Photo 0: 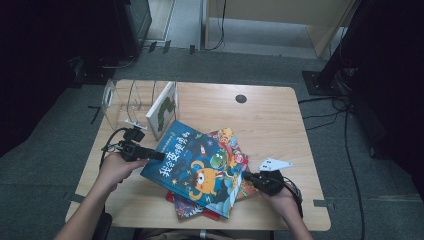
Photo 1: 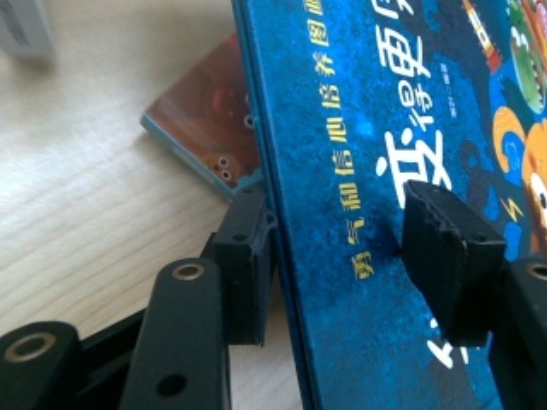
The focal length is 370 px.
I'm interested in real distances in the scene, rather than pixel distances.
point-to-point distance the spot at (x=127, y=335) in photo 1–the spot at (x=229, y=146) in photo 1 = 92 mm.
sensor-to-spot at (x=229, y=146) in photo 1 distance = 150 mm.
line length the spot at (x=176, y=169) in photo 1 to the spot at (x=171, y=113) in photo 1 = 27 mm.
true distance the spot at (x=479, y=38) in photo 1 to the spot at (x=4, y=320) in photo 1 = 242 mm.
